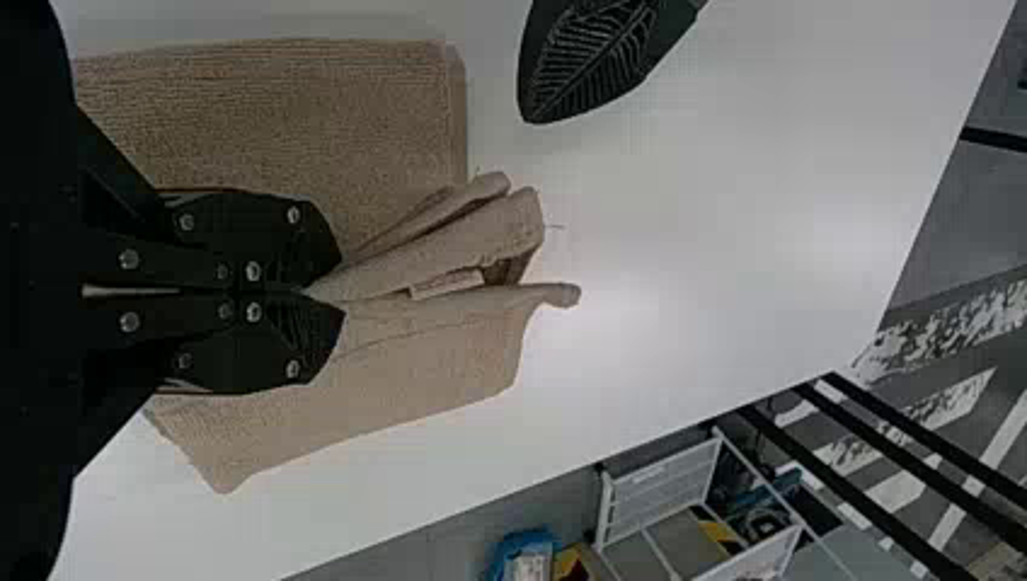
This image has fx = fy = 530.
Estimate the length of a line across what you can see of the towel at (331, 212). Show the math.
Real span ≈ 22.6 cm
Edges: (294, 38), (378, 429)
Span in pixels = √((378 − 294)² + (429 − 38)²) = 400 px
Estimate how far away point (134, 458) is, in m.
0.293
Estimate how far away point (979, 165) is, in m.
2.213
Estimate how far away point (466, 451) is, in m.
0.406
